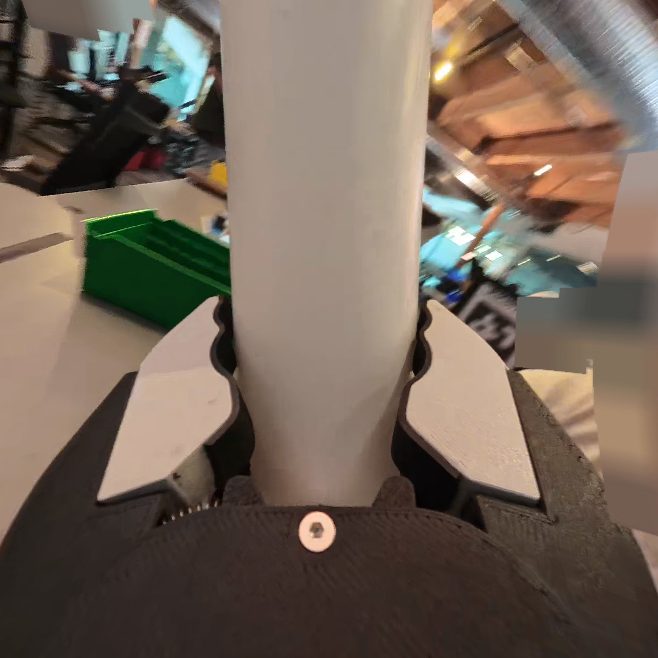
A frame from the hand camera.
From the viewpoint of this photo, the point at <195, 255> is 59.5 cm away.
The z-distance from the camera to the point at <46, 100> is 378.5 cm.
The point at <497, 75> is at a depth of 405.7 cm.
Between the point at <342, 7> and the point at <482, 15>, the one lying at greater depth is the point at <482, 15>.
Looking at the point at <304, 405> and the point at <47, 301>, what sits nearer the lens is the point at <304, 405>.
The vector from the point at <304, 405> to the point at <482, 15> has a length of 492.7 cm.
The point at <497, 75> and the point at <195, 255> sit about 542.2 cm from each other.
